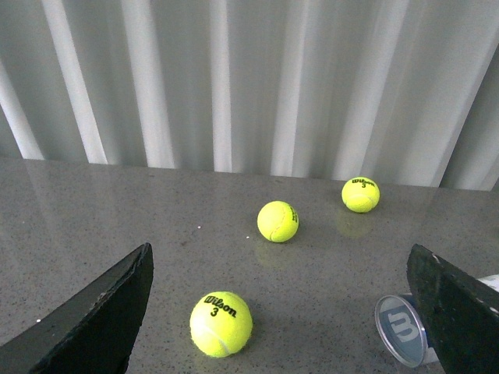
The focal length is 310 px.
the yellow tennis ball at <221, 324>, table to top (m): 0.063
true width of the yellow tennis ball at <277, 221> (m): 0.064
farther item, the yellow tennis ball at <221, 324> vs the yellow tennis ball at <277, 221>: yellow tennis ball at <277, 221>
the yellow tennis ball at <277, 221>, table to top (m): 0.063
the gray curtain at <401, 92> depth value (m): 0.610
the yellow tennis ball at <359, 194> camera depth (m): 0.572
